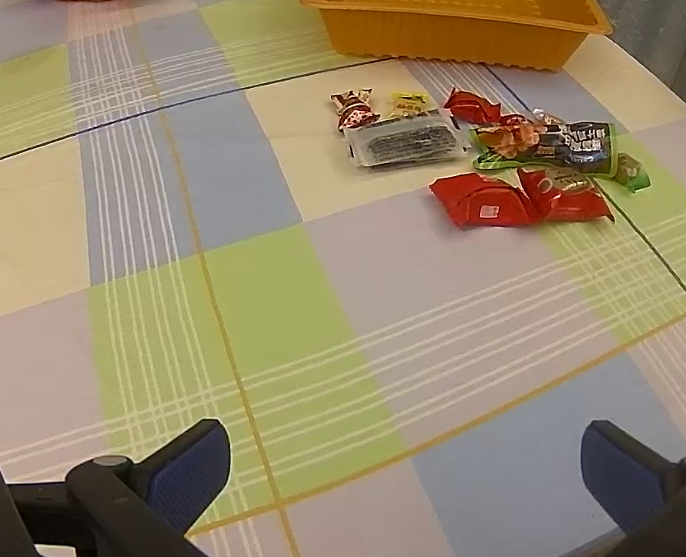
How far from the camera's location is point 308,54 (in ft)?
1.813

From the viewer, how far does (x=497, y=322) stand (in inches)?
14.21

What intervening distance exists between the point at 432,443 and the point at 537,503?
64 millimetres

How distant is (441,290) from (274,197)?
5.39 inches

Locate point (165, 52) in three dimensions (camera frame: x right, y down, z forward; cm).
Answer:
(-17.8, -22.0, 56.0)

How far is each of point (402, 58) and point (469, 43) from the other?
67 millimetres

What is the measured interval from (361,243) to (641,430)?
211mm

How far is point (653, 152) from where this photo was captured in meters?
0.468

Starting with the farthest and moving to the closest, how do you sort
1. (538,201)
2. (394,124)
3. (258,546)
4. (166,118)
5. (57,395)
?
1. (166,118)
2. (394,124)
3. (538,201)
4. (57,395)
5. (258,546)

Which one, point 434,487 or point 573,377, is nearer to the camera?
point 434,487

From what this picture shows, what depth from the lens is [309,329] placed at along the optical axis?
1.178 ft

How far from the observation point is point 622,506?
10.9 cm

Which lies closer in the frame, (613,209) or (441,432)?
(441,432)

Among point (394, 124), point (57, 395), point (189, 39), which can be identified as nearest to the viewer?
point (57, 395)

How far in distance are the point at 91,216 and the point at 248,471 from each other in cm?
22.7

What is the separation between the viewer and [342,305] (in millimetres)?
370

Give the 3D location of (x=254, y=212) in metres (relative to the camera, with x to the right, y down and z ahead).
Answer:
(-0.061, -0.045, 0.420)

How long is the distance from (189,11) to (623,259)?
1.677ft

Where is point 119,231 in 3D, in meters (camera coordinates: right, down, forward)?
(-0.157, -0.033, 0.410)

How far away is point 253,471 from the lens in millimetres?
303

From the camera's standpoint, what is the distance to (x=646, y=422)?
1.028 ft

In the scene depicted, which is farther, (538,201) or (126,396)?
(538,201)

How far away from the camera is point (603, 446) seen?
12.3 centimetres
